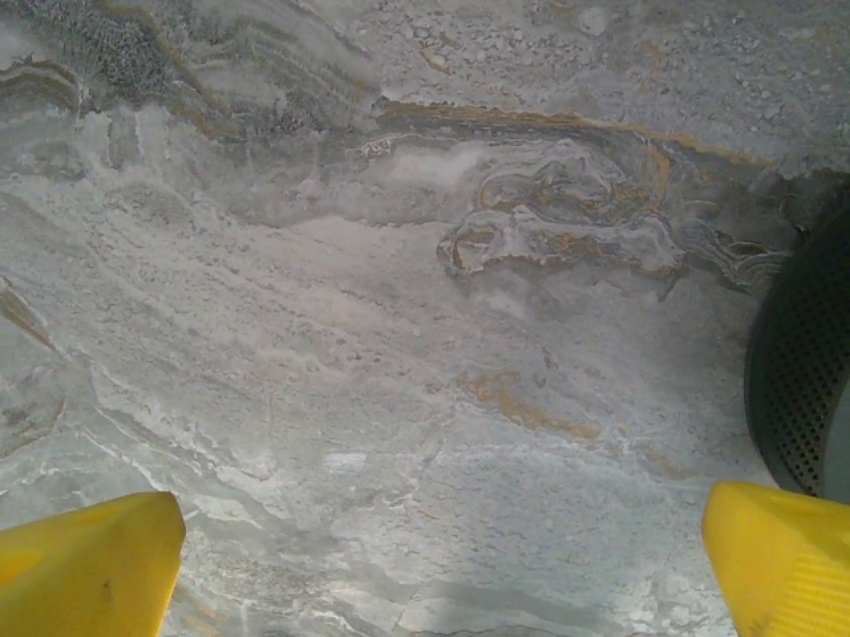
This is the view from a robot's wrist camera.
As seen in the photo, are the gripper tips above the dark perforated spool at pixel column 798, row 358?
no

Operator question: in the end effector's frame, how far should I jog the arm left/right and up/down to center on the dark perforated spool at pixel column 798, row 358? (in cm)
right: 15.6 centimetres, down: 4.0 centimetres

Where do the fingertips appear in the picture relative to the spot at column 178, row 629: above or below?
above

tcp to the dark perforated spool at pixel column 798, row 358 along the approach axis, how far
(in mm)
approx. 127 millimetres

